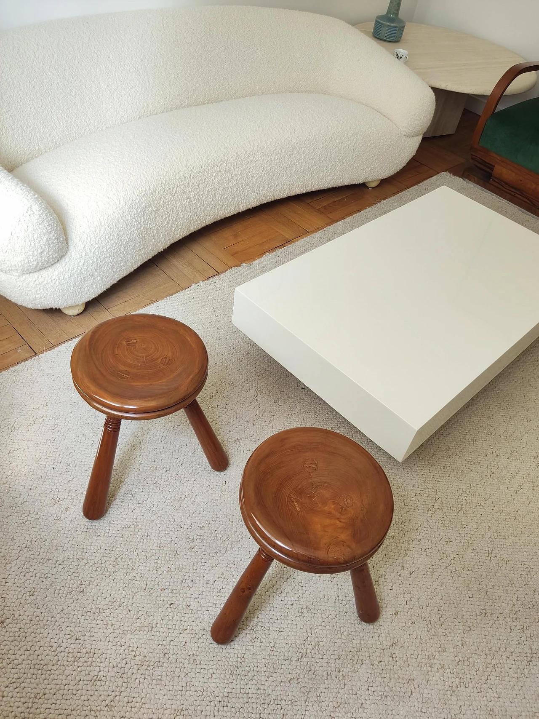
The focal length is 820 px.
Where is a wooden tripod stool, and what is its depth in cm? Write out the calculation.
Position in the image: (310, 515)
Edges: (226, 642), (349, 440)
Apparent size = √((349 − 226)² + (642 − 440)²) = 237 px
True size ≈ 52.3 cm
Distance from the camera = focal length × true size ÷ apparent size = 820 × 52.3 ÷ 237 = 181.0 cm
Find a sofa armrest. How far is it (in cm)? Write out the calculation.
Position in the image: (382, 83)
Edges: (340, 46), (429, 123)
Apparent size = √((429 − 340)² + (123 − 46)²) = 118 px
True size ≈ 47.2 cm
Distance from the camera = focal length × true size ÷ apparent size = 820 × 47.2 ÷ 118 = 328.0 cm
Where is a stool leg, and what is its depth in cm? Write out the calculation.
Position in the image: (102, 470)
Edges: (91, 518), (113, 417)
Apparent size = √((113 − 91)² + (518 − 417)²) = 103 px
True size ≈ 25.9 cm
Distance from the camera = focal length × true size ÷ apparent size = 820 × 25.9 ÷ 103 = 206.2 cm
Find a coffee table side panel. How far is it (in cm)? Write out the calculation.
Position in the image: (324, 378)
Edges: (233, 304), (407, 448)
Apparent size = √((407 − 233)² + (448 − 304)²) = 226 px
True size ≈ 61.3 cm
Distance from the camera = focal length × true size ÷ apparent size = 820 × 61.3 ÷ 226 = 222.4 cm
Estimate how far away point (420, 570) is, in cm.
212.2
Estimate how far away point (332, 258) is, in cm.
250.7
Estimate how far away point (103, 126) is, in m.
2.91
